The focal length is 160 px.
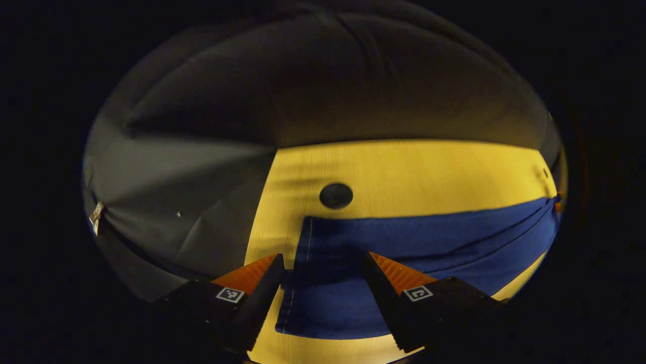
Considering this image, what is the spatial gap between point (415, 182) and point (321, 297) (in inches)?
12.52

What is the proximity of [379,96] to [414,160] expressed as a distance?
0.20 m

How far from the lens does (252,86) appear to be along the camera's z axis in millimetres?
217

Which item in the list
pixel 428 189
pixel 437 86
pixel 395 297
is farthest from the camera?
pixel 428 189

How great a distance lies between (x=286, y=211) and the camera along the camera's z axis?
338mm

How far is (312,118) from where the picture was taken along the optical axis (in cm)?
31.8

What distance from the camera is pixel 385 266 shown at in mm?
115

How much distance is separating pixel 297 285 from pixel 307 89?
0.39 m

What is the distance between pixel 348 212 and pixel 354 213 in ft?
0.04

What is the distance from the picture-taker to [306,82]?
22.4cm

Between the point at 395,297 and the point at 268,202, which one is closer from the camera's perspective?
the point at 395,297

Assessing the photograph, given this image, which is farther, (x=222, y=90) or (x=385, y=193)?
(x=385, y=193)

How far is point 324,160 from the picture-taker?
0.41 m

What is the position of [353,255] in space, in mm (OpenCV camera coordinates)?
(51, 134, 245)

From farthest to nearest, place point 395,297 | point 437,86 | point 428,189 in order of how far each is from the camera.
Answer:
point 428,189 > point 437,86 > point 395,297

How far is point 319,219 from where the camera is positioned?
30.4 cm

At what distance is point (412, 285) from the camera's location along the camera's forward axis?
0.250ft

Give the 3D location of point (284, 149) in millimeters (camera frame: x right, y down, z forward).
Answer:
(-113, -120, 465)

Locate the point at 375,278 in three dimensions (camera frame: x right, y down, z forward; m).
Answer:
(0.042, 0.084, 0.103)

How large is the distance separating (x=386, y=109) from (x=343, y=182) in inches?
8.07

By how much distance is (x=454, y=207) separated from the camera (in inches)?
10.03

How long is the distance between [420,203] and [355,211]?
13.8 cm

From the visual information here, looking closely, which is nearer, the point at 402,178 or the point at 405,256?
the point at 405,256
